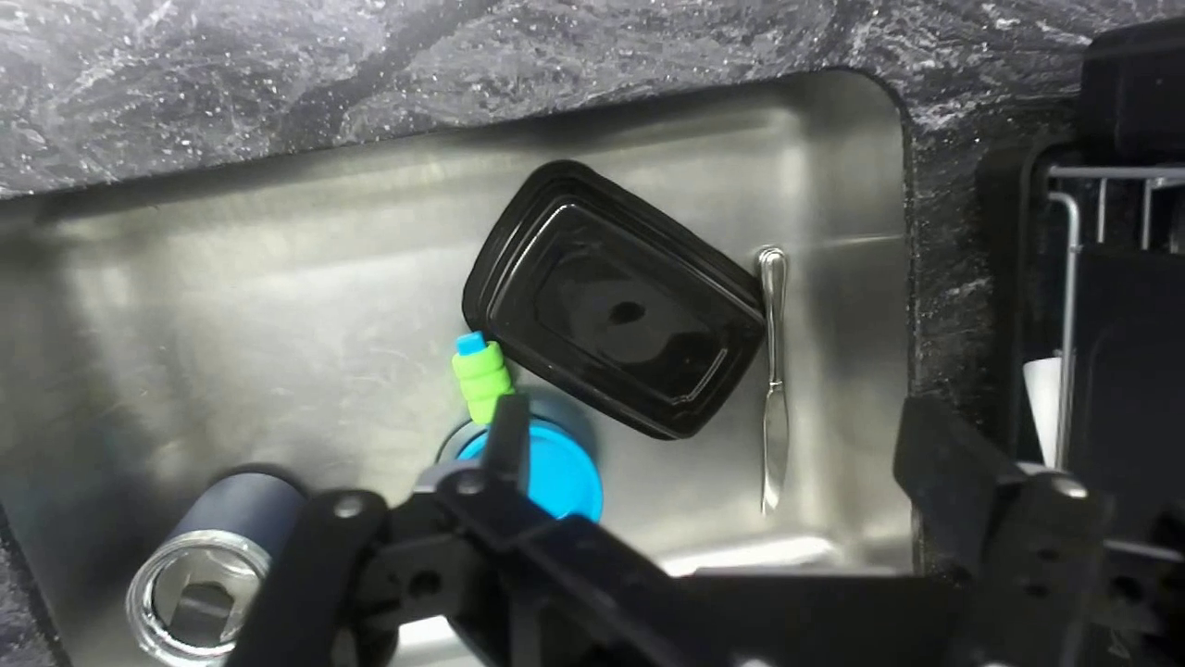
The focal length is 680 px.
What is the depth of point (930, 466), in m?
0.146
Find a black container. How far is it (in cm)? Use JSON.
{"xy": [615, 304], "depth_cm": 46.4}
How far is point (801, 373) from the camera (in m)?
0.539
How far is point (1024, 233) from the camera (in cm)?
35.6
